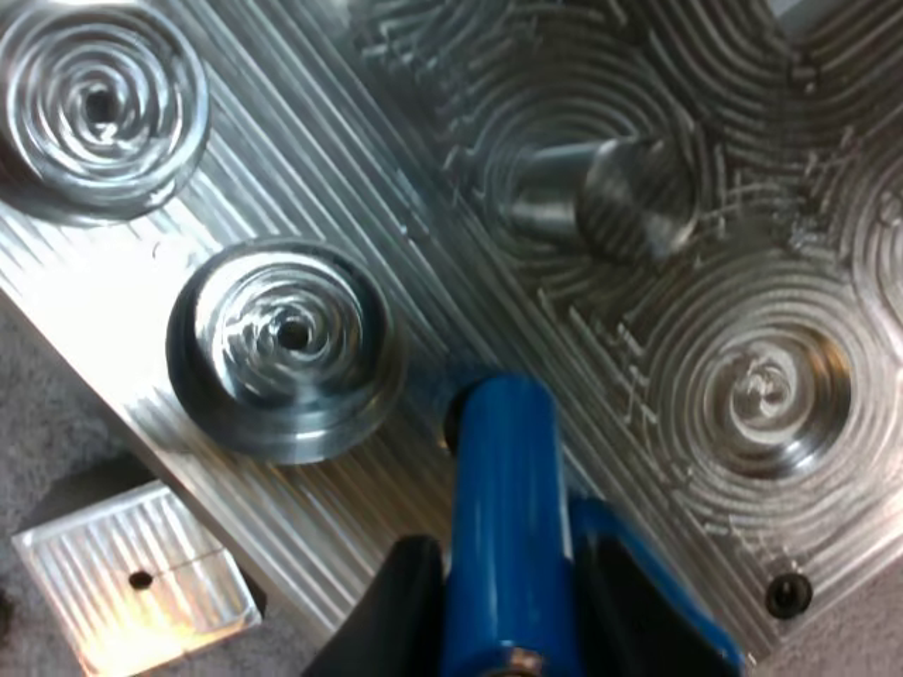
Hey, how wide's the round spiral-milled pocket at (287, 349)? 1.6 in
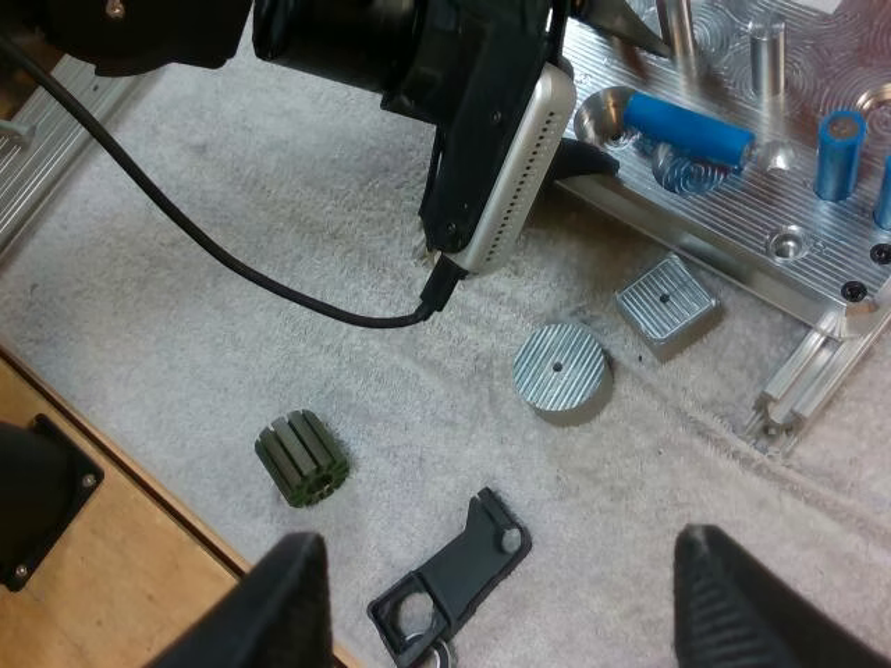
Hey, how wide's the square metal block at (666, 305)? 1.6 in
